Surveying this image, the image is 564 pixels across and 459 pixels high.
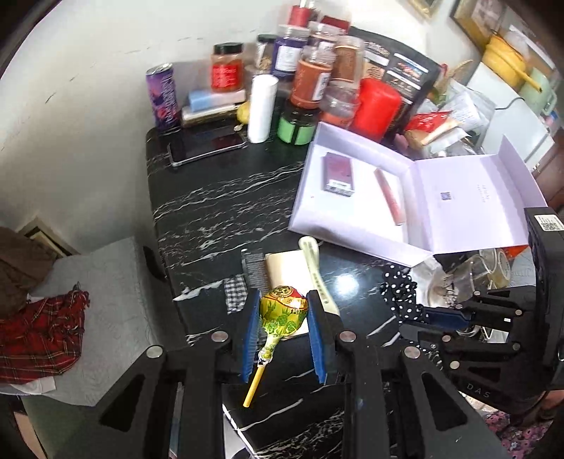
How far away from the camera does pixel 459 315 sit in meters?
0.124

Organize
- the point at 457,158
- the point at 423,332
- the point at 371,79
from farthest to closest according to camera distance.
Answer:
the point at 371,79
the point at 457,158
the point at 423,332

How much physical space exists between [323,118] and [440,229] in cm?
29.8

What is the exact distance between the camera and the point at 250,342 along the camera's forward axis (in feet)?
0.255

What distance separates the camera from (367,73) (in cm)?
37.5

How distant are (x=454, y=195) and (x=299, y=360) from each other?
1.203 feet

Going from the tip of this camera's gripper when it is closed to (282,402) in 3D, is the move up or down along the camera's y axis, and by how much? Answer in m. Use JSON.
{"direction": "down", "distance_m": 0.163}

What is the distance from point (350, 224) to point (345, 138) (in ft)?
0.713

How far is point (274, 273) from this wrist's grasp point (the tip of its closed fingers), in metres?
0.113

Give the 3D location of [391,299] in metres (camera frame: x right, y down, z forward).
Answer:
(0.089, 0.049, 0.155)

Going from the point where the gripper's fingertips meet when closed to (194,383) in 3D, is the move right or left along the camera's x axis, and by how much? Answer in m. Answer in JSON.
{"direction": "left", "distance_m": 0.026}

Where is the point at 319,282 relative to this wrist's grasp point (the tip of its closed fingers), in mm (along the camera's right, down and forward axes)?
(48, 20, 134)

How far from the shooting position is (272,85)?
0.932ft

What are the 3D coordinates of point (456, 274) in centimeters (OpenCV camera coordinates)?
(26.0, 5.3, 24.0)

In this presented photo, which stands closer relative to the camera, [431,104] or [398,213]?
[398,213]

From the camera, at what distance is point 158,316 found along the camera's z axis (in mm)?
510

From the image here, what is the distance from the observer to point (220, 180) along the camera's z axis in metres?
0.336

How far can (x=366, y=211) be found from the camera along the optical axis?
354 millimetres

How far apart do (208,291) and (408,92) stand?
57.8 cm

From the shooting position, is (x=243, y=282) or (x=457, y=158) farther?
(x=457, y=158)

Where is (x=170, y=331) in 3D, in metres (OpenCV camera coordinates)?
(-0.490, 0.407, 0.807)

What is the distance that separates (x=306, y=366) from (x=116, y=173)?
0.598m

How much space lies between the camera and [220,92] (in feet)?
1.162

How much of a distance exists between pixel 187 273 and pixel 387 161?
0.426 metres

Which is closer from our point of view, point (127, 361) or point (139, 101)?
point (139, 101)

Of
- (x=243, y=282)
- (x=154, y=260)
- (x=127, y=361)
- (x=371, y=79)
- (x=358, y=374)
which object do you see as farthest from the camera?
(x=154, y=260)

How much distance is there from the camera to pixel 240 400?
0.202 m
